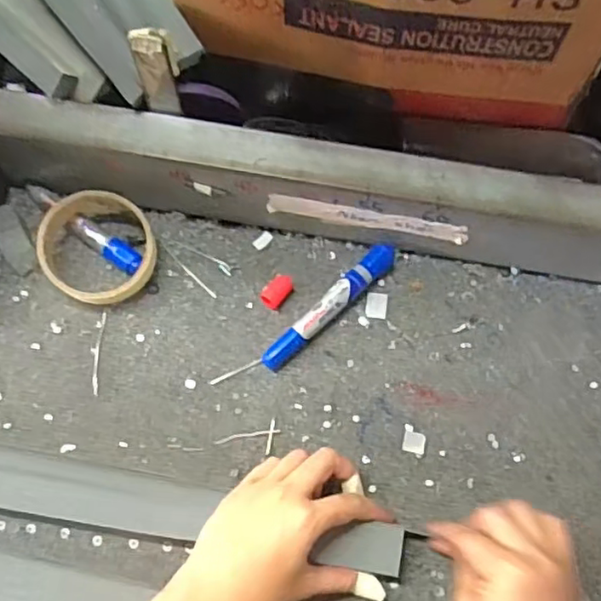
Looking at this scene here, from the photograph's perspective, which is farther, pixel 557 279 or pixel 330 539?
pixel 557 279

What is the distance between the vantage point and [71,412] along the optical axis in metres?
0.478

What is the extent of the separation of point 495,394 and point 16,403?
0.368m

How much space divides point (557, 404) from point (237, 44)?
1.199ft

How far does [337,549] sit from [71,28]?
41.9 cm

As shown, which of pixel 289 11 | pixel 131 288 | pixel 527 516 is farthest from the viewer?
pixel 131 288

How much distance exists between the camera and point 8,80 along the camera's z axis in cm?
51.9

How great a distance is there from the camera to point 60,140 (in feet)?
1.554

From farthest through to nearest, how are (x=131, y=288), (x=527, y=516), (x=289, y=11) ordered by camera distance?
(x=131, y=288) → (x=289, y=11) → (x=527, y=516)

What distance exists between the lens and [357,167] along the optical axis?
1.504 ft

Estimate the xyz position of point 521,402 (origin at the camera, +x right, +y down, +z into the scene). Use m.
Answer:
(0.173, 0.080, 0.476)

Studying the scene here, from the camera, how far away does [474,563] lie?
1.249ft

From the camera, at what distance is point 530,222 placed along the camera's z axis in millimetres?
456

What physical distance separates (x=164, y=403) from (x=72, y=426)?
7.0 cm

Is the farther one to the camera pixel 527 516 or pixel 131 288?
pixel 131 288

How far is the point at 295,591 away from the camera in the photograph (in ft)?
1.268

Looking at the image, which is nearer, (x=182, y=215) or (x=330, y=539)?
(x=330, y=539)

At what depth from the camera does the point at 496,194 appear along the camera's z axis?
44.9cm

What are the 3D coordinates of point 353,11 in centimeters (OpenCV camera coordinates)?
(3.6, -19.1, 42.7)

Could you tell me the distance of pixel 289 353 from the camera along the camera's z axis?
1.596 ft

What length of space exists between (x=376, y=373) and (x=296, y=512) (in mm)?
141

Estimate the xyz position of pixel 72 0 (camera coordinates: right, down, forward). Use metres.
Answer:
(-0.163, -0.214, 0.471)

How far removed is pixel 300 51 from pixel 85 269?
0.240 metres
